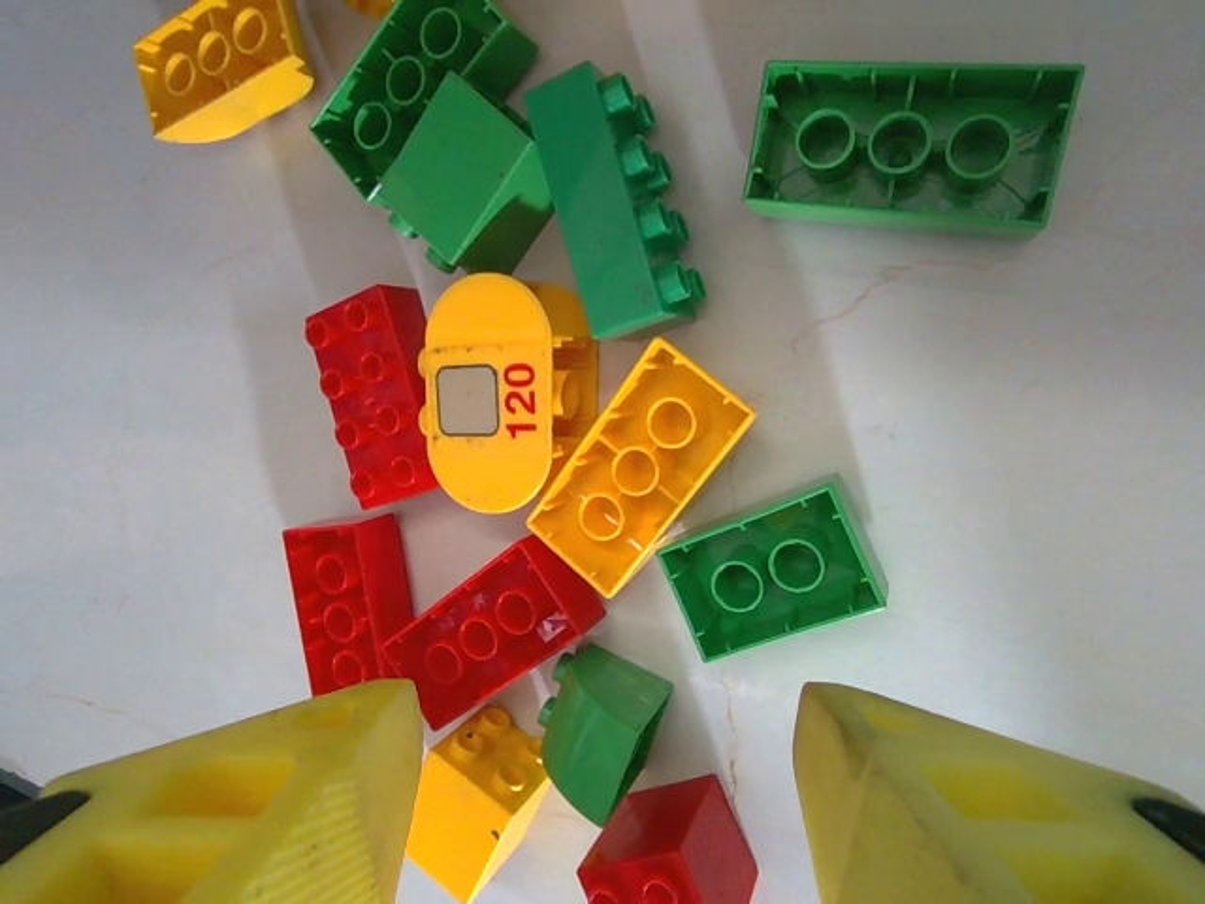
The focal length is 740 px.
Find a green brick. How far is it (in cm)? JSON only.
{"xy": [784, 569], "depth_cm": 18.2}
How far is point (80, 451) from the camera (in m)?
0.310
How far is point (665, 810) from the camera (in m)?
0.206
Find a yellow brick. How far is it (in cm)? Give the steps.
Pixel: (482, 786)
Edge pixels: (418, 866), (526, 736)
Size in the image = sqrt((526 - 418)**2 + (866 - 736)**2) = 169 px
Physical size ~ 4.9 cm
Depth = focal length * physical size / size in the image = 740 * 4.9 / 169 = 21.5 cm
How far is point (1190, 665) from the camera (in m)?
0.168
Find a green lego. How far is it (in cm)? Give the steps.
Pixel: (914, 145)
Edge pixels: (755, 129), (1063, 152)
Size in the image = sqrt((1063 - 755)**2 + (152 - 129)**2) = 309 px
Physical size ~ 6.3 cm
Depth = focal length * physical size / size in the image = 740 * 6.3 / 309 = 15.1 cm
